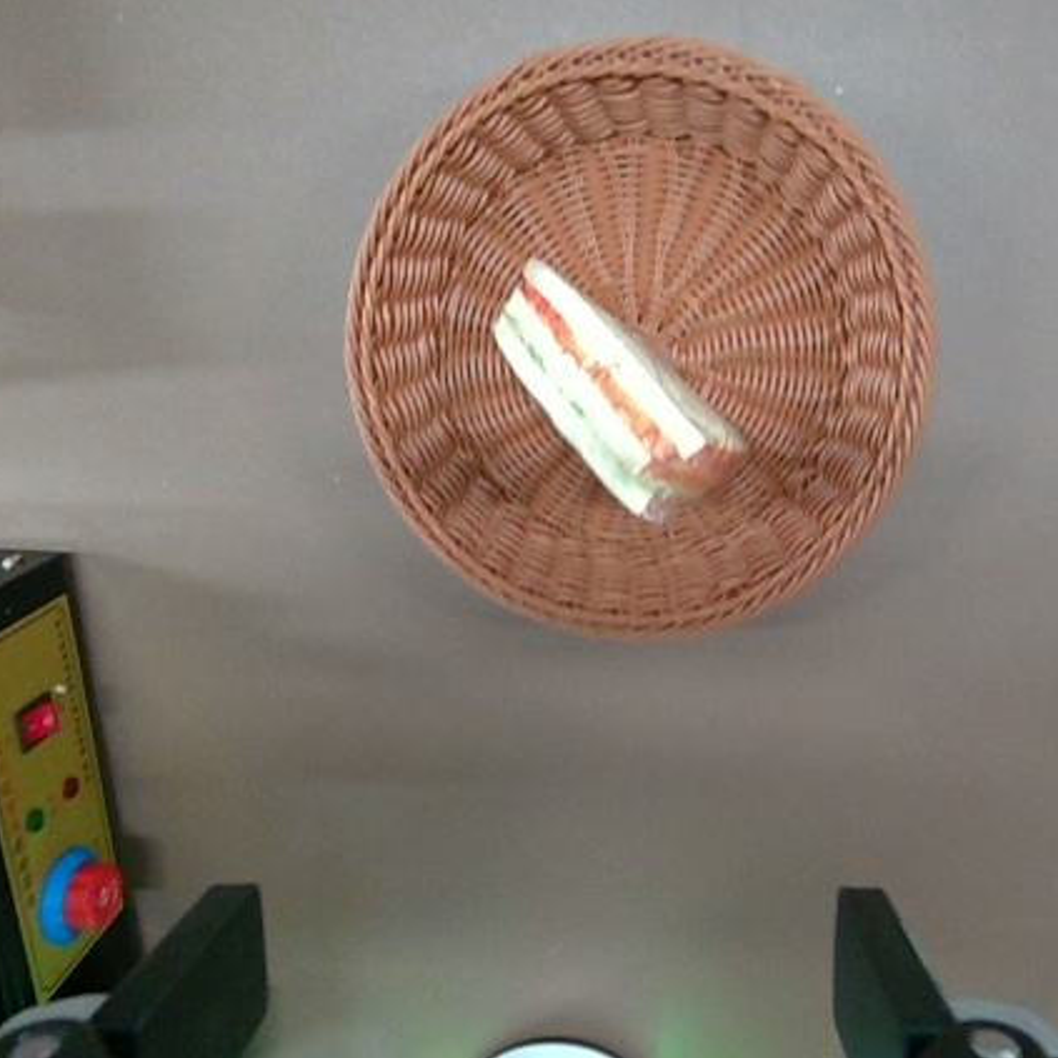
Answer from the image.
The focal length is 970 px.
Judging by the image, how wide do you think the reddish-brown woven basket is? Tell me briefly.
=> It's about 0.29 meters across.
Could you estimate how far the reddish-brown woven basket is from the camera? Tell me briefly.
=> Estimated at 0.49 meters.
